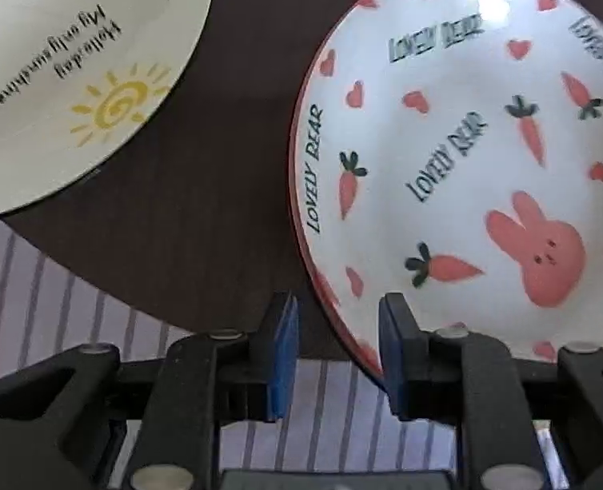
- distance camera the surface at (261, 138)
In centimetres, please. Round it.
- It's roughly 24 cm from the lens.
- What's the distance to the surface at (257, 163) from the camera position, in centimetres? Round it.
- 24 cm.
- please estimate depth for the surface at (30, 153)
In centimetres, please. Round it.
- I'd say 19 cm.
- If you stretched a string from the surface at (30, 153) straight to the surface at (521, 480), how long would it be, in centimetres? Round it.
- Around 19 cm, point to point.
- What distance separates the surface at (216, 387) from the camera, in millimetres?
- About 98 mm.
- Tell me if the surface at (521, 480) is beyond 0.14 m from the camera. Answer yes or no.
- No.
